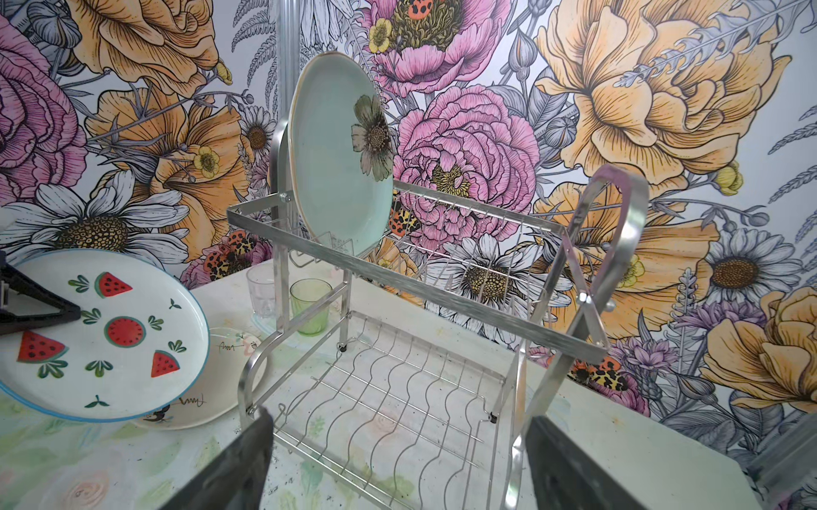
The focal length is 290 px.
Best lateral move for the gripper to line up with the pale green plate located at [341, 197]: left.
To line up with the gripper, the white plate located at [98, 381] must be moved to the right in this image.
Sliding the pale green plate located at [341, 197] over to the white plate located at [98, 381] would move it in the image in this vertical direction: down.
